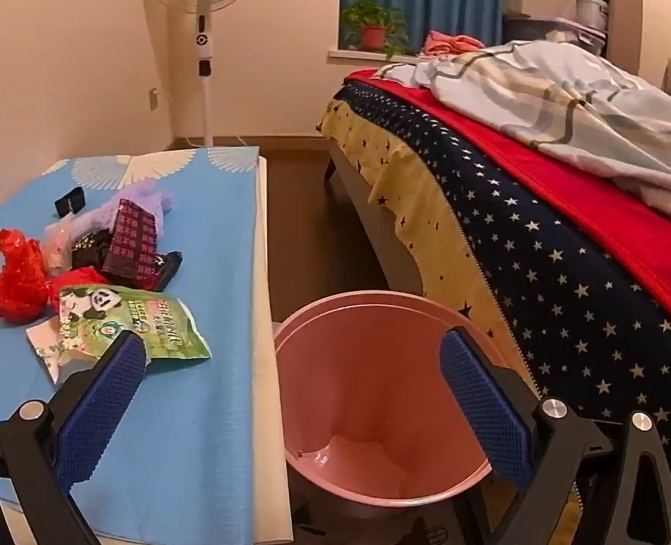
- the pink bin at column 380, row 395 range from camera: 48.9 cm.
- the potted plant at column 372, row 23 or the panda packet at column 137, row 319 in front: The panda packet.
- depth to the spot at column 155, row 386: 24.4 cm.
- Euclidean distance the potted plant at column 372, row 23 to the spot at column 63, row 25: 150.7 cm.
